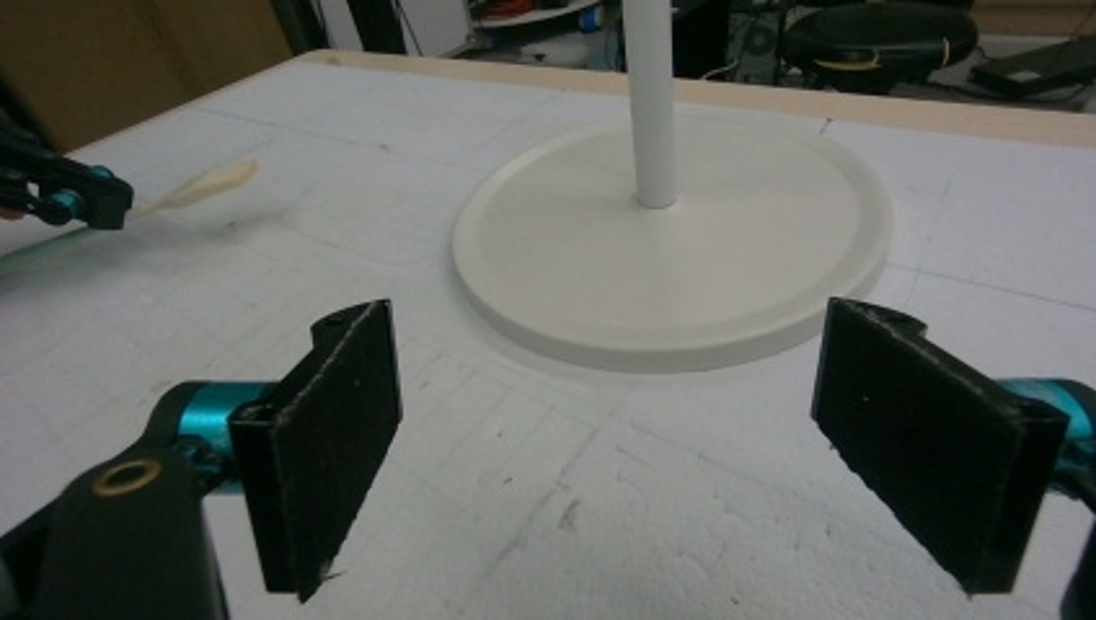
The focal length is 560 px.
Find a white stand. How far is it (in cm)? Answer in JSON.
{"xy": [683, 288], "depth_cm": 22.4}
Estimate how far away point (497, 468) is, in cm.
19.0
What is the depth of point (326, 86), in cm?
56.1
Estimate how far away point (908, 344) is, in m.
0.078
